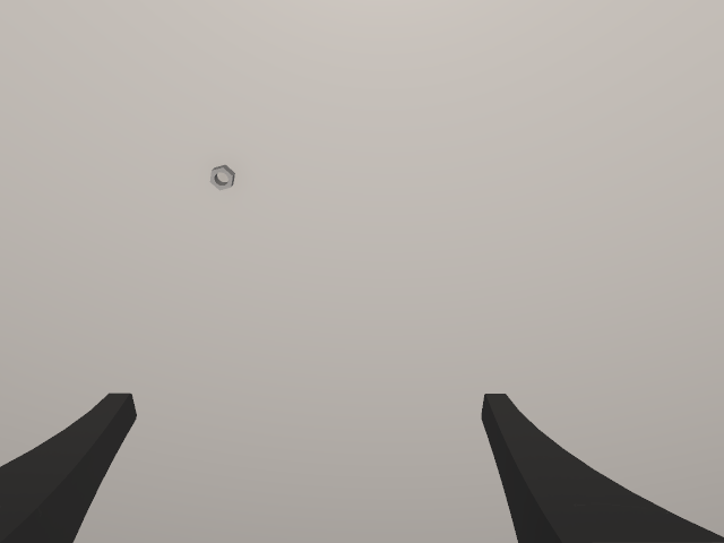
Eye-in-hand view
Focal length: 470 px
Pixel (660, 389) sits 38 cm from the camera.
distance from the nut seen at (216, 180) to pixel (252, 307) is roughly 10 cm
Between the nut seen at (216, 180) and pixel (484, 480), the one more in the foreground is the nut seen at (216, 180).
